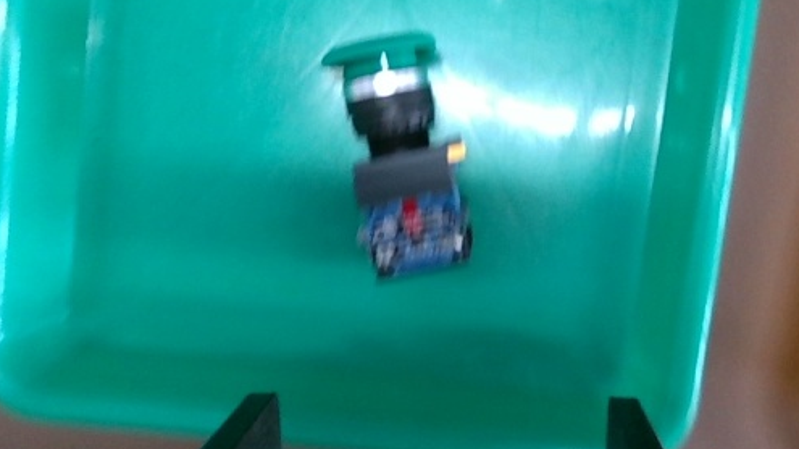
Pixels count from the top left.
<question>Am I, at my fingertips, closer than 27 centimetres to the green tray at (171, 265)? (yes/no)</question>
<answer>yes</answer>
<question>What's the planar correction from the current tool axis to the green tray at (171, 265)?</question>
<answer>left 10.7 centimetres, then up 2.4 centimetres</answer>
